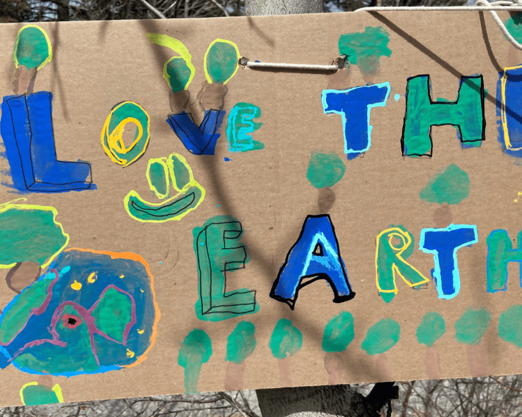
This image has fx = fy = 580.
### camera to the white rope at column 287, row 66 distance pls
102.4 cm

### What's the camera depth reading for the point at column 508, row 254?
106.9 cm

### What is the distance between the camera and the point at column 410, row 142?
104.4 cm

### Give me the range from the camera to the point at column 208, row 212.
103.8 cm

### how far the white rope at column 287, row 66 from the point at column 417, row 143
27.1 cm

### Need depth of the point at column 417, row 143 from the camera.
104.4 cm

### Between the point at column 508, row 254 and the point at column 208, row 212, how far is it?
55.5 cm

